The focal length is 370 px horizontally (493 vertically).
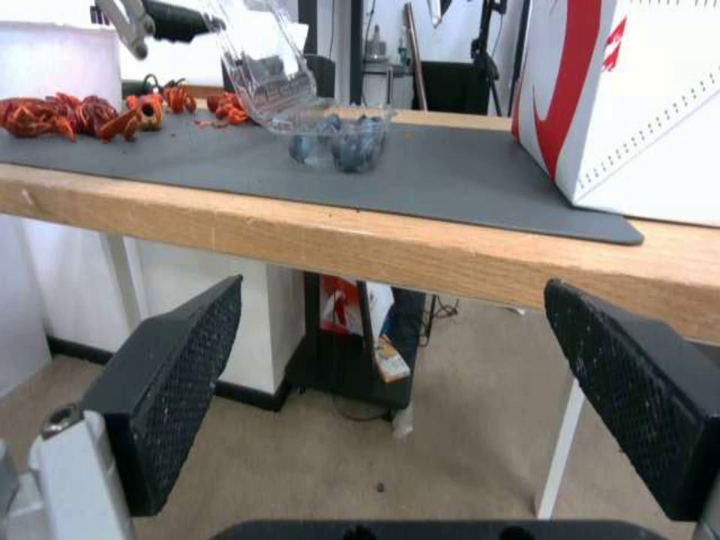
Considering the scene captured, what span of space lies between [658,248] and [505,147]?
0.865 feet

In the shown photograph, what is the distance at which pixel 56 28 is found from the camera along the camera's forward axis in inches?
17.12

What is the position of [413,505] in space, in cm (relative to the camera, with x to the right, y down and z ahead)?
(14.1, 48.0, 98.5)

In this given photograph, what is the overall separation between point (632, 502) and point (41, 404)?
6.124 ft

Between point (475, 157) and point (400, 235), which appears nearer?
point (400, 235)

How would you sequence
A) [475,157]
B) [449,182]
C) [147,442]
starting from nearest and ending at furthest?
[147,442]
[449,182]
[475,157]

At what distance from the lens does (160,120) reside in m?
0.467

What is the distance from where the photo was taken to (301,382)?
124.0cm

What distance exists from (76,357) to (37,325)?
15.3 cm

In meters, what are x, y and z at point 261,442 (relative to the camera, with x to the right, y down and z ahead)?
(-0.310, 0.402, 1.122)

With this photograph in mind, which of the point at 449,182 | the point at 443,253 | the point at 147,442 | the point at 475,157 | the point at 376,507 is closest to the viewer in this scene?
the point at 147,442

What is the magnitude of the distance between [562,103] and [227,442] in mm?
1137

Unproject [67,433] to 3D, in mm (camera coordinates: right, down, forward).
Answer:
(-54, 22, 66)

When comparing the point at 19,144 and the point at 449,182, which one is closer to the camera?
the point at 449,182

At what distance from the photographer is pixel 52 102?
16.82 inches

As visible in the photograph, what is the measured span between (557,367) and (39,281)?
6.598ft

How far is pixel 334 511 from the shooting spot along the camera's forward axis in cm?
96.5

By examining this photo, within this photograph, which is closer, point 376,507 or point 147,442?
point 147,442

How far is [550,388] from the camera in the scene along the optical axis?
53.49 inches

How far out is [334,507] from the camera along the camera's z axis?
38.30 inches

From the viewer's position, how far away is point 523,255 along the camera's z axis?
182mm

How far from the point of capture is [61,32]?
1.446 ft
